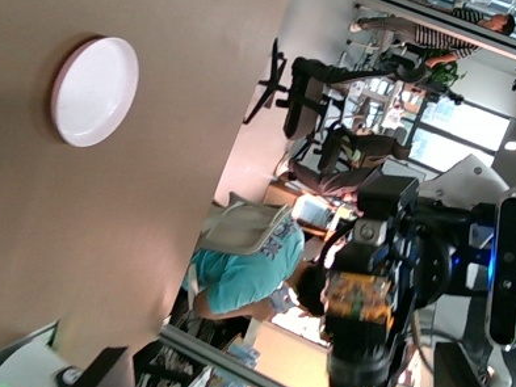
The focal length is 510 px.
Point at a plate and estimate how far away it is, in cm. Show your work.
Position in the image: (95, 88)
Edges: (76, 144), (112, 37)
Apparent span = √((112 − 76)² + (144 − 37)²) = 113 px
True span ≈ 18.4 cm
Distance = focal length × true span ÷ apparent span = 510 × 18.4 ÷ 113 = 83.0 cm
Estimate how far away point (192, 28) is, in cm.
105.9
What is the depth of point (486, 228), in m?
0.38
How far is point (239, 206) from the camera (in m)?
2.14
